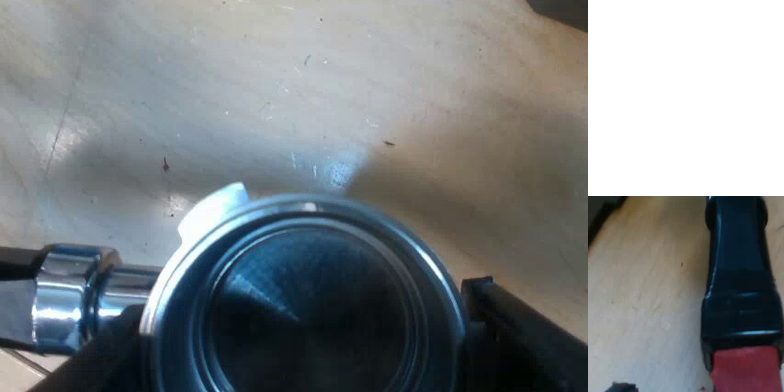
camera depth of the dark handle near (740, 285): 0.128 metres
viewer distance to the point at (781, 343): 0.116 metres
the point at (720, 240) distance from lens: 0.143 metres
